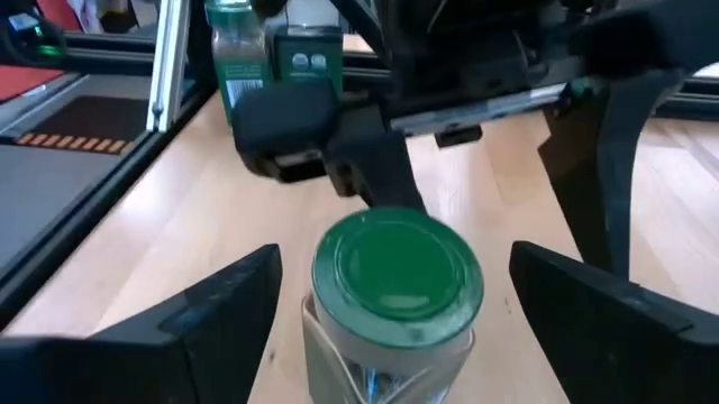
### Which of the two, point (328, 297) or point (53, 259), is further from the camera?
point (53, 259)

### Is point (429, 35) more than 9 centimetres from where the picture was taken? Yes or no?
yes

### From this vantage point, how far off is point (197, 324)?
6.2 centimetres

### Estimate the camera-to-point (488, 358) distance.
18.5 centimetres

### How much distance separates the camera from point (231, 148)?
31.6 centimetres

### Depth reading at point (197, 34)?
36.9 centimetres

